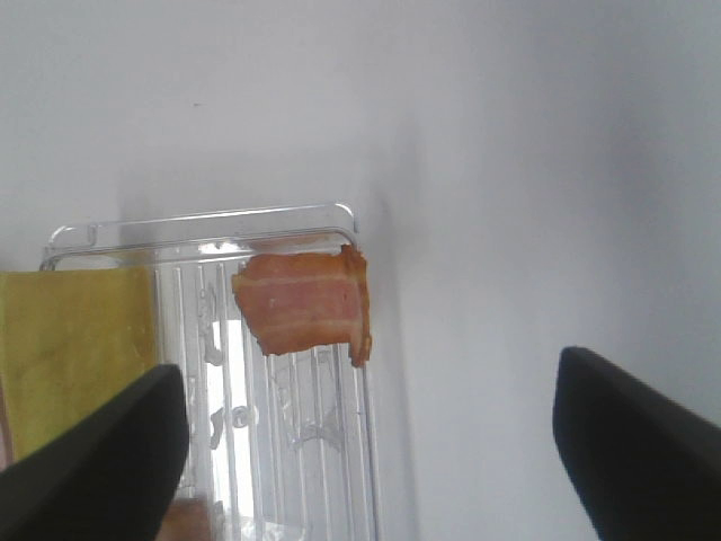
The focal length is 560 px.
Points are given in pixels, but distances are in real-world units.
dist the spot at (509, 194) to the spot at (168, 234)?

16.5 centimetres

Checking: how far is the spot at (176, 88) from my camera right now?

28.2 centimetres

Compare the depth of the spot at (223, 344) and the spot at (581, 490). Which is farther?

the spot at (223, 344)

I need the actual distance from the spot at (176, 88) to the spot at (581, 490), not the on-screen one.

25.3 centimetres

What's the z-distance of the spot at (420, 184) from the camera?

27.4 centimetres

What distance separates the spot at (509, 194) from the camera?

27.1 centimetres

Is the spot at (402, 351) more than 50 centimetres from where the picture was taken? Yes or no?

no

